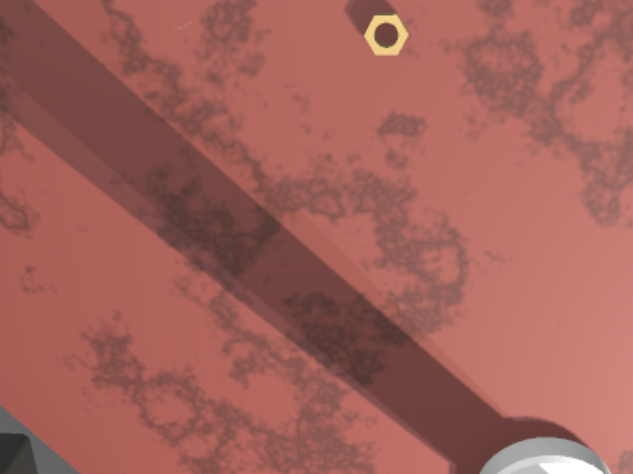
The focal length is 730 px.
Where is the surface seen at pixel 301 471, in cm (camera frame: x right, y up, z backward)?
(-0.9, -15.2, -48.1)

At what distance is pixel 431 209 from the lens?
40.0 centimetres

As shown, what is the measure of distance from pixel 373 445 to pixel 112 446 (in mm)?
170

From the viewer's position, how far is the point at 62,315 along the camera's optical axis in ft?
1.502

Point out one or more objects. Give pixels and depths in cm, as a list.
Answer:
- nut [378,45]: 36.1 cm

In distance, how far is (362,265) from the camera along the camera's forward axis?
41.9cm

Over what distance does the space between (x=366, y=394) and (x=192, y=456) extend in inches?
4.89

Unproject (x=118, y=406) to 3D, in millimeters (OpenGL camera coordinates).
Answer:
(-124, -107, -479)

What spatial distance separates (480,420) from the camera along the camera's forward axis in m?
0.448

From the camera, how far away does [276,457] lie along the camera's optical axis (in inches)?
18.86

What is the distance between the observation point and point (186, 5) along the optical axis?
0.377 meters

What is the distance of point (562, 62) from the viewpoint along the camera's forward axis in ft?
1.183

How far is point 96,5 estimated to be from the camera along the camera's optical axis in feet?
1.257
